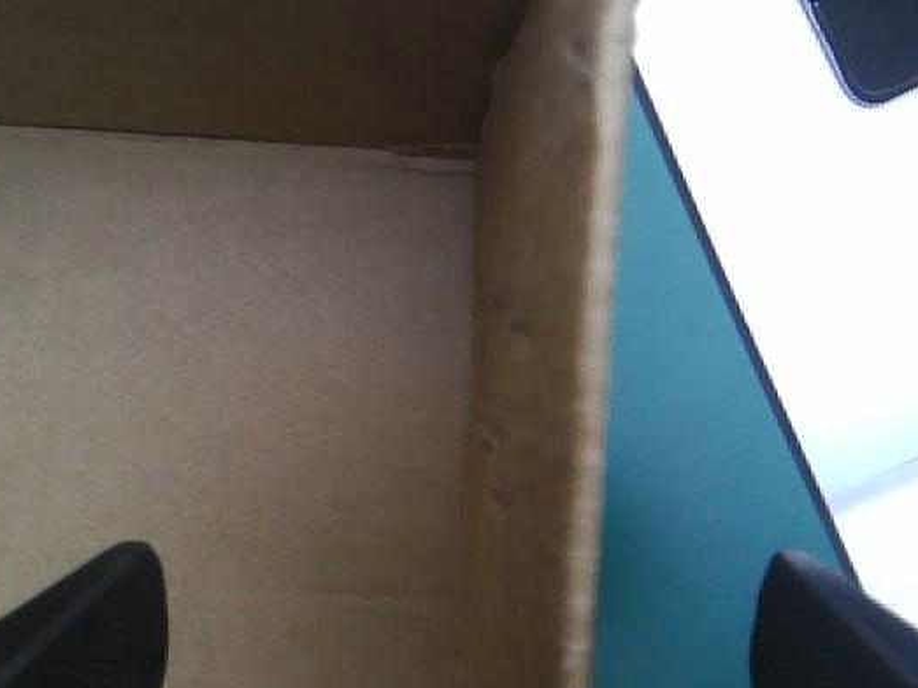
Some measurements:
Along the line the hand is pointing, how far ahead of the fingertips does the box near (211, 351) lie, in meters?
Approx. 0.08 meters.
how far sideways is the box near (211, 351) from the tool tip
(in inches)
Left by 2 inches.
